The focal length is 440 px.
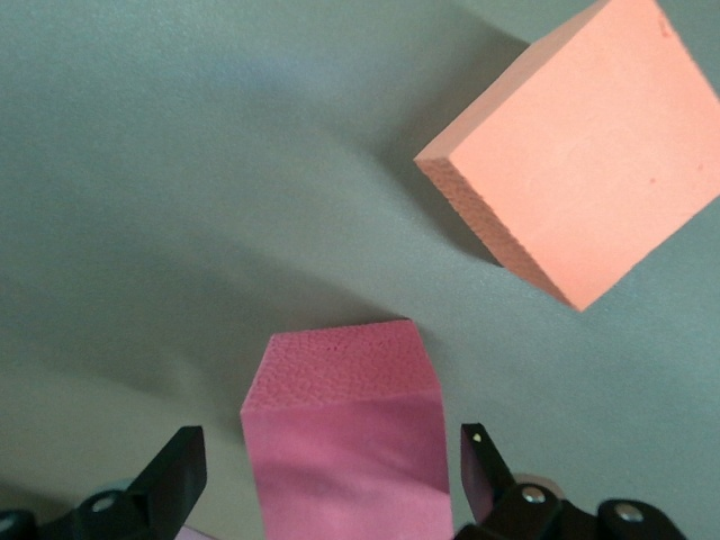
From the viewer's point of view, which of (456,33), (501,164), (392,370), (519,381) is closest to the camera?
(501,164)

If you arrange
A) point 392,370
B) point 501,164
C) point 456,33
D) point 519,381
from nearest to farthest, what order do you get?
point 501,164 → point 392,370 → point 456,33 → point 519,381

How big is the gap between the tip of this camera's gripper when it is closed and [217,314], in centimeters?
6.7

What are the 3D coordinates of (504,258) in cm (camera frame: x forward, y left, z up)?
(16.2, -5.3, 0.5)

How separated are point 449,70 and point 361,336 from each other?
0.11 meters

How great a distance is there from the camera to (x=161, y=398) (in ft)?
0.62

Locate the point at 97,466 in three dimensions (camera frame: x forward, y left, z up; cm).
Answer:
(19.4, 12.0, -8.8)

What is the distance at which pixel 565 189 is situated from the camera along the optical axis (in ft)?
0.38

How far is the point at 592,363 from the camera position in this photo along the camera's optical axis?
194mm

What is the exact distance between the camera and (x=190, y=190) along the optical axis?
0.17m

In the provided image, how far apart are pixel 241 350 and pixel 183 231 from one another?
2.16 inches

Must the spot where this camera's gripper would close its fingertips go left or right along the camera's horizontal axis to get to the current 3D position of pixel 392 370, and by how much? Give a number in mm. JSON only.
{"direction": "right", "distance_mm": 20}

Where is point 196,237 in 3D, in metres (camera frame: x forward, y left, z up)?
(0.174, 0.067, 0.014)

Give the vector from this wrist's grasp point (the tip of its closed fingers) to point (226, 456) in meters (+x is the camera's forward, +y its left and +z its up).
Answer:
(0.032, 0.051, -0.024)

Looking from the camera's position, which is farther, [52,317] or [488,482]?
[52,317]

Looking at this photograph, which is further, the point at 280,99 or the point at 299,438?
the point at 280,99

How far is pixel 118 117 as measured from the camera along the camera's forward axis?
16.3 cm

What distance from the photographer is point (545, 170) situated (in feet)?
0.38

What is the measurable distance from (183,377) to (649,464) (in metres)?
0.22

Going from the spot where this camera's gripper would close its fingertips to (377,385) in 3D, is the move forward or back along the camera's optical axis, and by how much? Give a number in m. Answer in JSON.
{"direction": "back", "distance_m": 0.031}

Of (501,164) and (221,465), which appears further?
(221,465)

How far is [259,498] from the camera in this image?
0.13 m

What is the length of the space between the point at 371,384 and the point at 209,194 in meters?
0.10

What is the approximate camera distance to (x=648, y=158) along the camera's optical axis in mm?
115

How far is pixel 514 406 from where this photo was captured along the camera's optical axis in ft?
0.65

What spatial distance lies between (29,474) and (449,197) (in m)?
0.22

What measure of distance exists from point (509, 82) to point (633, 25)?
0.03 metres
